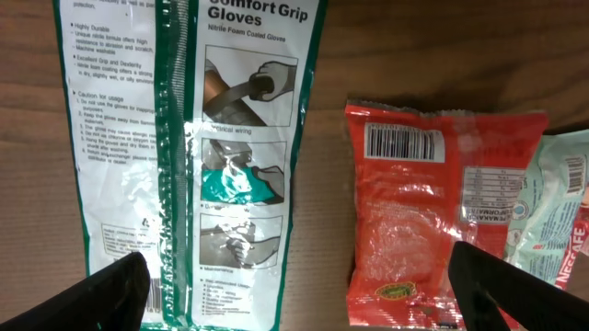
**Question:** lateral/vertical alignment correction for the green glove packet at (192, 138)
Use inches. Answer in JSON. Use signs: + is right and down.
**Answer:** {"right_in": -2.1, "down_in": -0.7}

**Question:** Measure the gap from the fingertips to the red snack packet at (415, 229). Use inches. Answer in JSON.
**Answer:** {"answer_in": 4.4}

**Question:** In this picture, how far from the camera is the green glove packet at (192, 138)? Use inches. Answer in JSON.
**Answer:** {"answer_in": 6.3}

